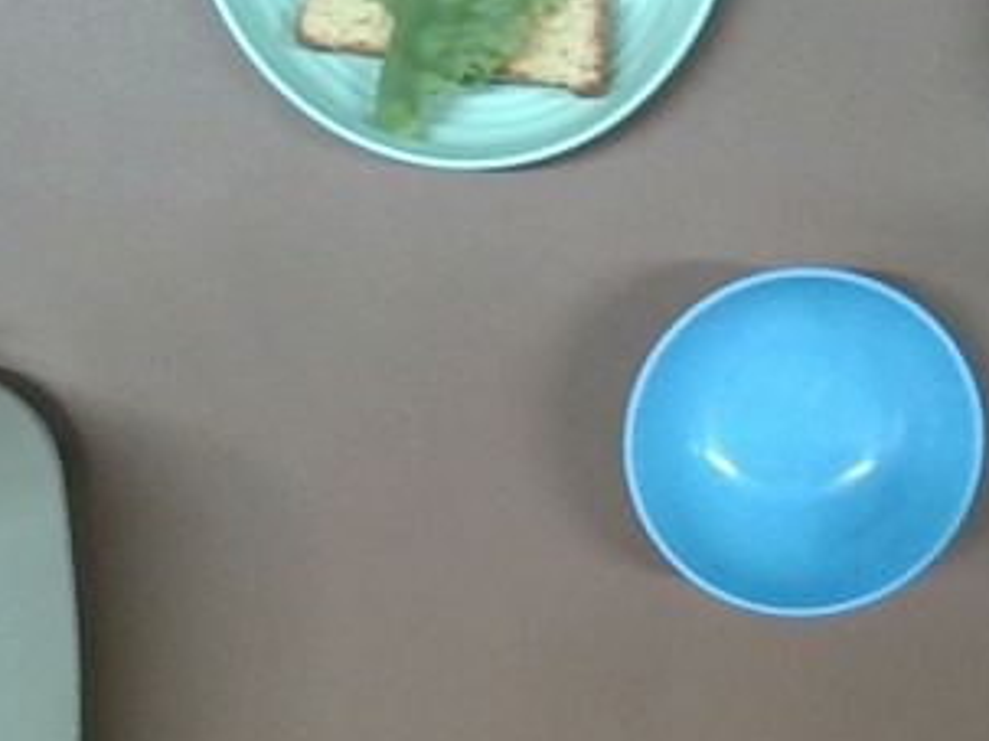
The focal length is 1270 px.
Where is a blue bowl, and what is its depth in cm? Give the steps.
Location: (801, 422)
Edge pixels: (678, 567), (929, 315)
Span in the image = sqrt((929 - 678)^2 + (567 - 315)^2) = 356 px
Real span: about 13.5 cm
Distance from the camera = focal length * real span / span in the image = 1270 * 13.5 / 356 = 48.2 cm
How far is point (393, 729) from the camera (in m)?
0.587
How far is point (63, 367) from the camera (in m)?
0.535
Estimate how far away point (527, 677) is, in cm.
57.5
